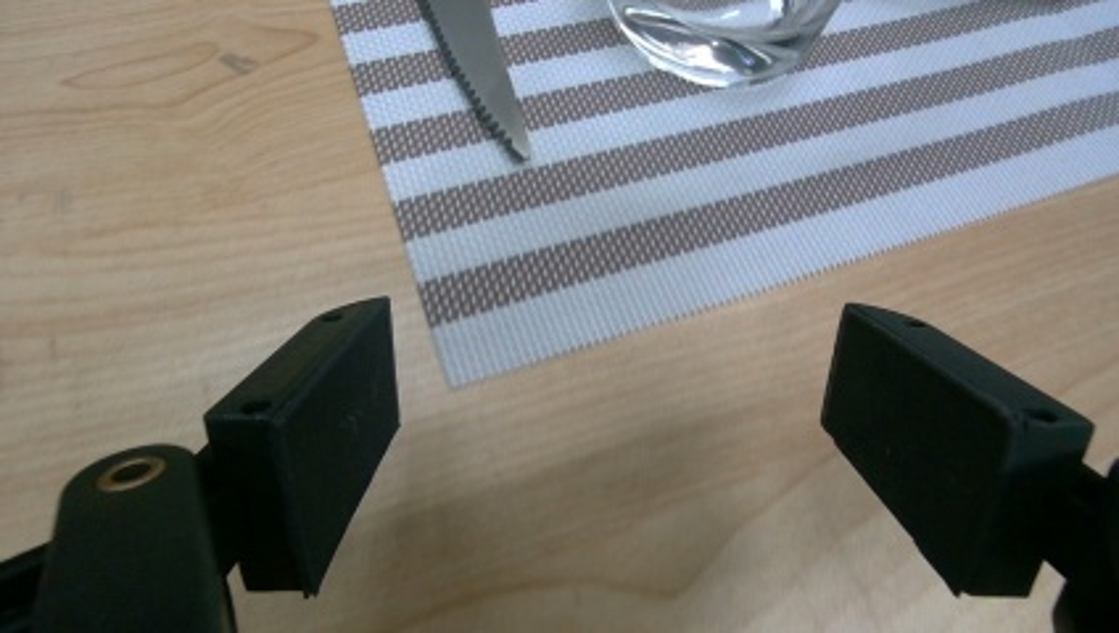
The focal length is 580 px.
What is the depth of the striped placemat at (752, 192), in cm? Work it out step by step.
Real span: about 18.2 cm
Opposite edges: (391, 192), (1059, 192)
Span in the image = 1059 - 391 = 668 px
Distance = focal length * real span / span in the image = 580 * 18.2 / 668 = 15.8 cm
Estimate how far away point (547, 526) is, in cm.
11.4
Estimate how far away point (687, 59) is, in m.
0.164
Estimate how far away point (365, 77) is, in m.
0.152
